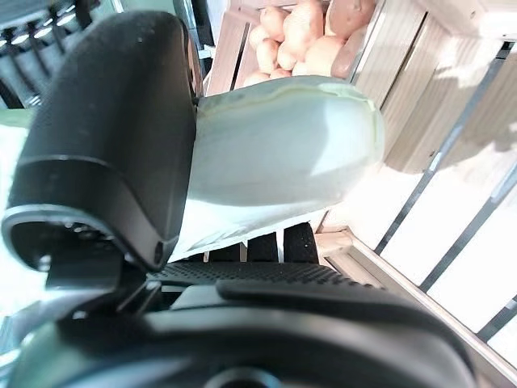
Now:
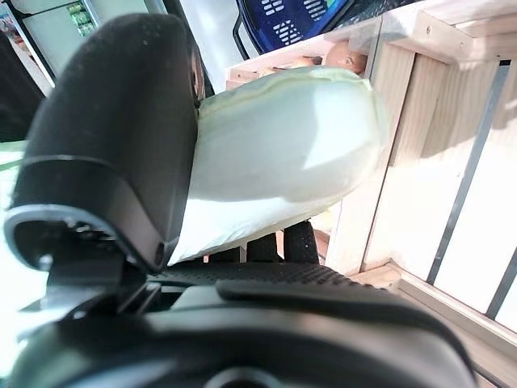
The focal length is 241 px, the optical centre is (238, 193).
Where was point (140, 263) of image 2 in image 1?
on the gripper
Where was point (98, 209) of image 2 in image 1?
on the gripper
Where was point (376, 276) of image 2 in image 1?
[330, 238]
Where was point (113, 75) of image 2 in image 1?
on the gripper
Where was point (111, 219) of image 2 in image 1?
on the gripper
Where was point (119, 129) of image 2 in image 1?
on the gripper
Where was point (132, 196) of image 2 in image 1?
on the gripper
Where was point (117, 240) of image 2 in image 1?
on the gripper
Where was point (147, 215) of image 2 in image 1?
on the gripper
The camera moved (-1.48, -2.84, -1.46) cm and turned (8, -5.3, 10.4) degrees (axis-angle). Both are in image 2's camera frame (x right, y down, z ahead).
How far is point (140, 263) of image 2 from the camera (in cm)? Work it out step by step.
In image 1: it moves with the camera, so can't triangulate
Depth by eye ~ 5.0 cm
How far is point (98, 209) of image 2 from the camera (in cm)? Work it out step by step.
In image 1: it moves with the camera, so can't triangulate
Depth by eye ~ 4.0 cm
